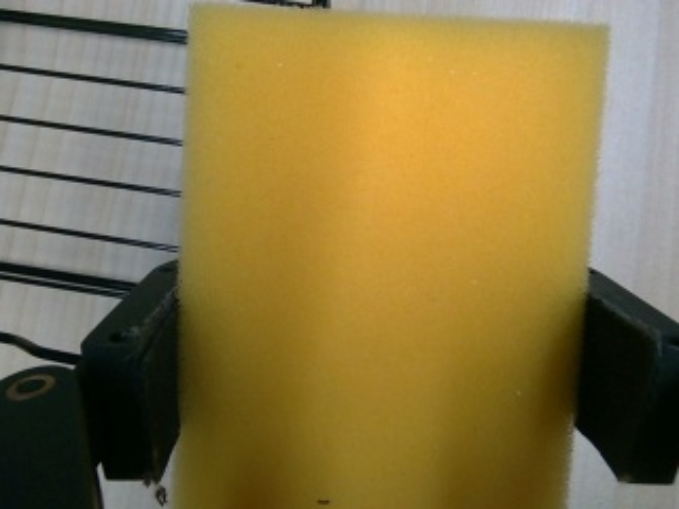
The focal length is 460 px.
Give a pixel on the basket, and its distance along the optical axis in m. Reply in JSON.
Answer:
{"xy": [18, 181], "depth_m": 0.187}

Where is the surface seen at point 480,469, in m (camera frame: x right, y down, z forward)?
(0.024, 0.036, 0.077)

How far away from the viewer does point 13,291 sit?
18.4 cm

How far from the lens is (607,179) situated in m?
0.185

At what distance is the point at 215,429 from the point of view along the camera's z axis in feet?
0.252

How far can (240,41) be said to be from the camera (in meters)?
0.068

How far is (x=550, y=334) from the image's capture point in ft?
0.251

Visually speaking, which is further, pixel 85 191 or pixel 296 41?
pixel 85 191

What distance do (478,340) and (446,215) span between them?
2.1 cm

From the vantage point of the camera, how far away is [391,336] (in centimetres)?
7.3

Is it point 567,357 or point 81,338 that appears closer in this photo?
point 567,357

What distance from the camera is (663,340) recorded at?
67 mm

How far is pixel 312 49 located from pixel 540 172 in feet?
0.129

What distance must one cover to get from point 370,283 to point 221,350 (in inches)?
1.05

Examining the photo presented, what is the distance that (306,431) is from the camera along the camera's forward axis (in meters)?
0.075

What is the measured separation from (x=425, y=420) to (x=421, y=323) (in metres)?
0.016

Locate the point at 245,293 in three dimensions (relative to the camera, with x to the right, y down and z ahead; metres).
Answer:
(-0.015, 0.006, 0.072)
